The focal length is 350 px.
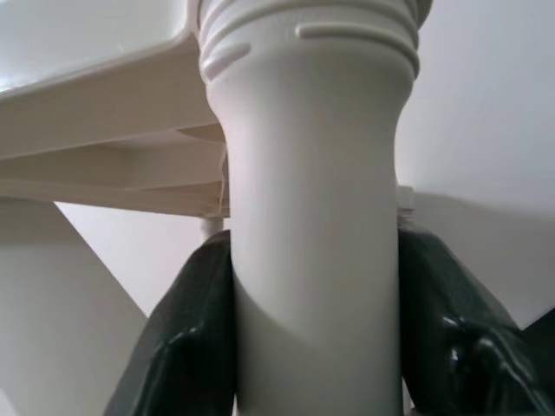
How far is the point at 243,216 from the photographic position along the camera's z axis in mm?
69

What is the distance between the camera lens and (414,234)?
0.074 meters

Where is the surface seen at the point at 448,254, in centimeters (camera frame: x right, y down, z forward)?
(3.3, 1.0, 6.7)

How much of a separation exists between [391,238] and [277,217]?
23 mm

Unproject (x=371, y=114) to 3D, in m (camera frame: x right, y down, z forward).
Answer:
(0.017, -0.017, 0.064)

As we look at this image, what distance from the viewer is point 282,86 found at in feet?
0.197

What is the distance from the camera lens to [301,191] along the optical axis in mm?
63

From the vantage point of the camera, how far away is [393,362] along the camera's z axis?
69 millimetres

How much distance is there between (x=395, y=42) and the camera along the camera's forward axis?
0.200 feet

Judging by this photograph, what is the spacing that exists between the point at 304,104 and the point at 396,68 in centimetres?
1.9

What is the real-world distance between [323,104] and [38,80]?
0.299ft

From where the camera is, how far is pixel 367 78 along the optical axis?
0.202ft

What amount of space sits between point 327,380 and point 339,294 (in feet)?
0.053

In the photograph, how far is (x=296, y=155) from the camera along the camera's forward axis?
6.2 centimetres

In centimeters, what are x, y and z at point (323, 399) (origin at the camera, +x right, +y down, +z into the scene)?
(0.8, 3.5, 6.3)

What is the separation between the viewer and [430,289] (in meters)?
0.061

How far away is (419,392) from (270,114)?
0.059 metres
